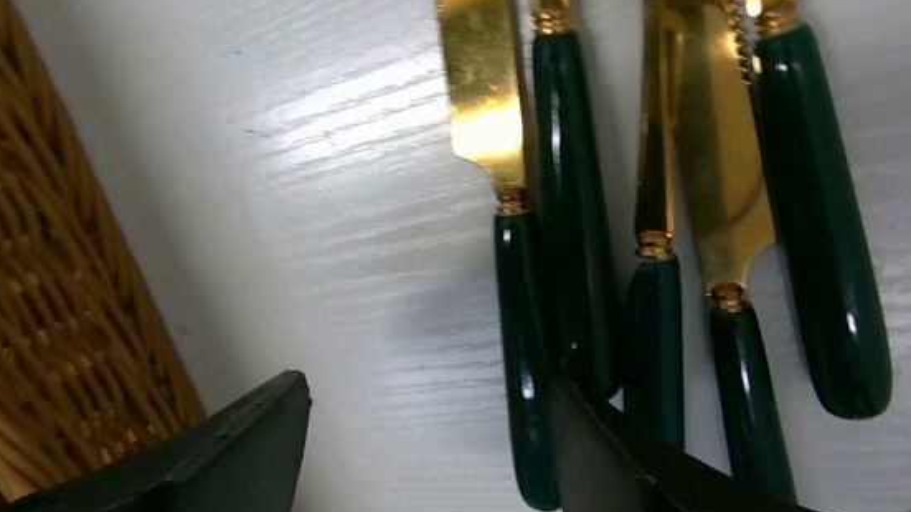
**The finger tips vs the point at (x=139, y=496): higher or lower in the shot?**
higher

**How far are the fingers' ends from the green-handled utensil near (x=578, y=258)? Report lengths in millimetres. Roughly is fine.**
45

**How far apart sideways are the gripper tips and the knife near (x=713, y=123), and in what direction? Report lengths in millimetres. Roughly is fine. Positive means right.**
57

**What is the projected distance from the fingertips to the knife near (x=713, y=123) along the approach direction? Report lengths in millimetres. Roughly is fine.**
27

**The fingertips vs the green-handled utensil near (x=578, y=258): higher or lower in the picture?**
lower

